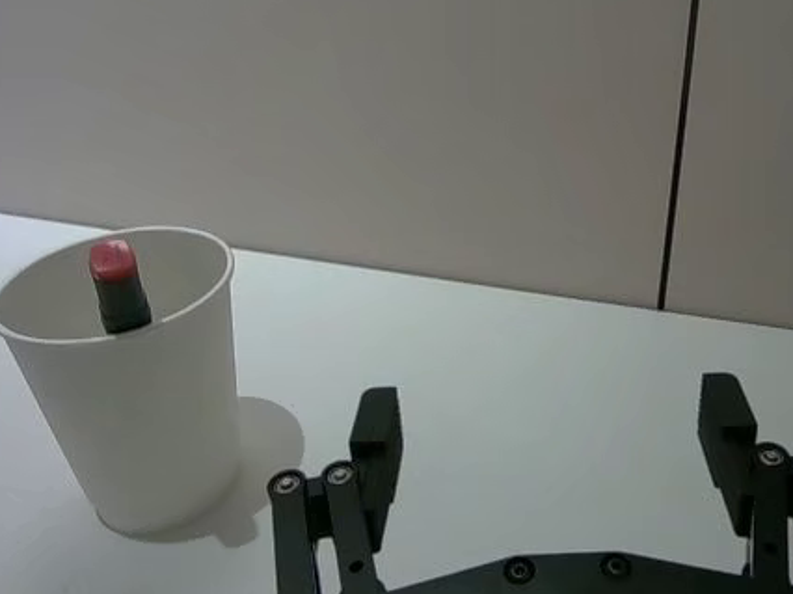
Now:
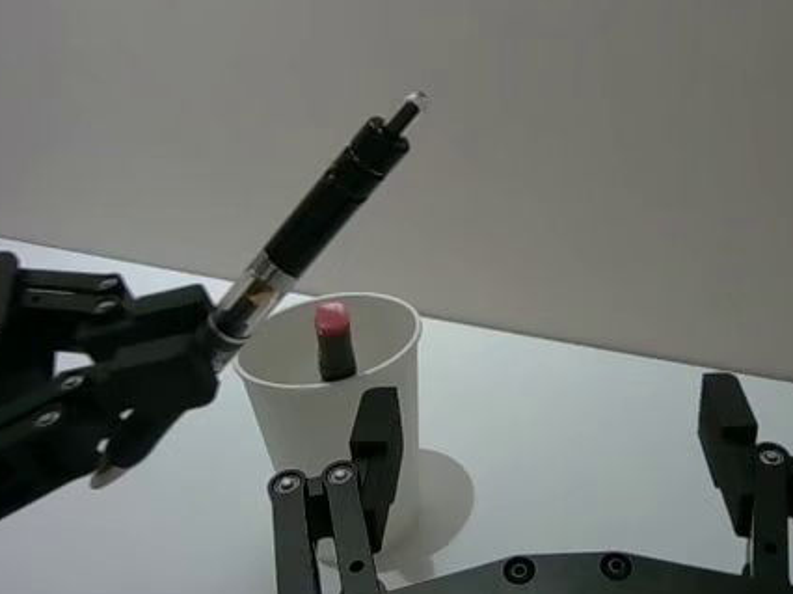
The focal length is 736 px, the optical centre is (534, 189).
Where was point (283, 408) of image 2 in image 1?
[57, 367]
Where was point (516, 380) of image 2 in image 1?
[353, 316]
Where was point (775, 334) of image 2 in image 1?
[621, 259]
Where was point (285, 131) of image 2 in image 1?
[72, 39]
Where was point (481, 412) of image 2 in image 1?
[313, 352]
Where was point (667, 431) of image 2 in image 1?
[512, 362]
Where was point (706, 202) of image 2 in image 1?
[554, 124]
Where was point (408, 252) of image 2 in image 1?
[229, 180]
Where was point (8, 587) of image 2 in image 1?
out of view
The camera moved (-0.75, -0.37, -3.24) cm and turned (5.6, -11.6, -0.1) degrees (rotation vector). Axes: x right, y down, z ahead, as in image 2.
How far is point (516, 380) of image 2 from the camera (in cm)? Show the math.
In image 1: (353, 316)
Lens distortion: small
Without the rotation = (353, 316) rotated by (-5.6, 11.6, 0.1) degrees = (503, 387)
Parallax in x = 503 - 516 = -13 px
Pixels from centre = 503 - 534 = -31 px
Depth = (focal length × move right - pixels from centre × move ahead) / parallax = (736 × (-0.75) - (-31) × (-3.24)) / (-13) = (-552 - 100.44) / (-13) = -652.44 / (-13) = 50.2 cm
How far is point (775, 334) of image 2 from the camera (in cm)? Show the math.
In image 1: (621, 259)
Lens distortion: small
Without the rotation = (621, 259) rotated by (-5.6, 11.6, 0.1) degrees = (780, 338)
Parallax in x = 780 - 775 = 5 px, too small to triangulate
Depth ≈ 48.5 cm
